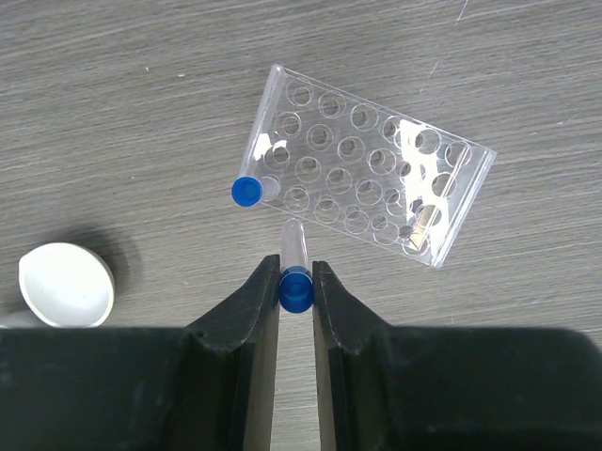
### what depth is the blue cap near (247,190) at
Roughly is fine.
about 16 cm

